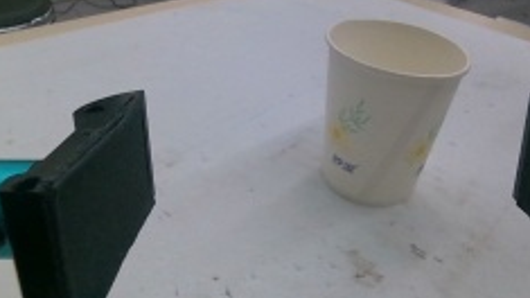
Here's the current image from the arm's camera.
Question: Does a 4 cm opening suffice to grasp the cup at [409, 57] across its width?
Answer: no

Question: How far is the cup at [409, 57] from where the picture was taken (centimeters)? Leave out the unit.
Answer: 26.3

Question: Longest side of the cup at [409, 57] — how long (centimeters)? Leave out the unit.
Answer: 9.8

